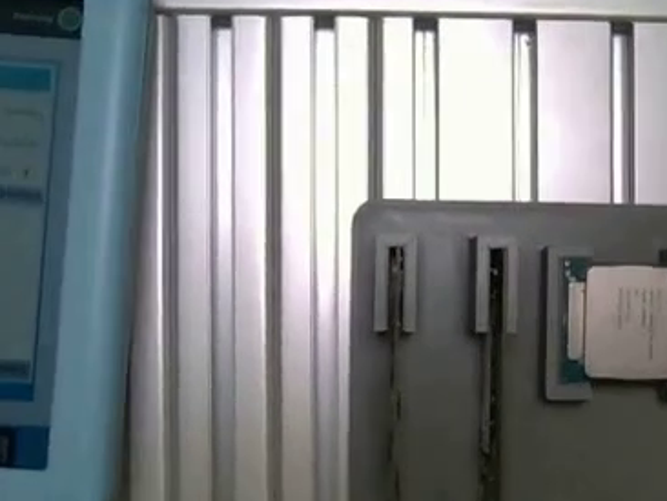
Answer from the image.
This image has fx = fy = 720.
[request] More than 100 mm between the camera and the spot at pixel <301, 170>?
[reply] yes
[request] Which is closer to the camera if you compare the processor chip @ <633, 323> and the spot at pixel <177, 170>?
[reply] the processor chip @ <633, 323>
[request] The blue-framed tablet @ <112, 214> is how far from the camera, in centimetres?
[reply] 26.0 cm
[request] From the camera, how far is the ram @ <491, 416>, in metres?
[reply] 0.258 m
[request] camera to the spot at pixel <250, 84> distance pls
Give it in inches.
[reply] 11.5 in
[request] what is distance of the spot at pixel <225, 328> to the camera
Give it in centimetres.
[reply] 28.8 cm
